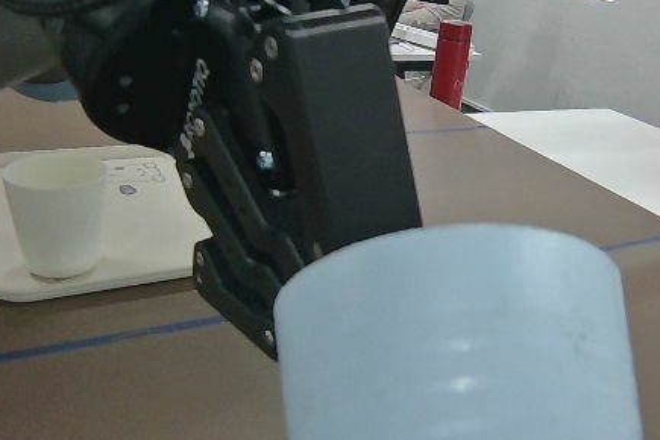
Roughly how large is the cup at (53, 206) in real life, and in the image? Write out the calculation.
Actual size ≈ 10.1 cm
Opposite edges: (53, 152), (53, 278)
Apparent size = 278 − 152 = 126 px
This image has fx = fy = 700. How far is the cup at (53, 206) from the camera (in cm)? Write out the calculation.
Distance = focal length × actual size ÷ apparent size = 700 × 10.1 ÷ 126 = 56.1 cm
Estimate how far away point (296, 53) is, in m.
0.168
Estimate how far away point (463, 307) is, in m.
0.126
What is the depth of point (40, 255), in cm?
54.6
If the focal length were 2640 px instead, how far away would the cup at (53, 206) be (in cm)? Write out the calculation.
Distance = focal length × actual size ÷ apparent size = 2640 × 10.1 ÷ 126 = 211.6 cm
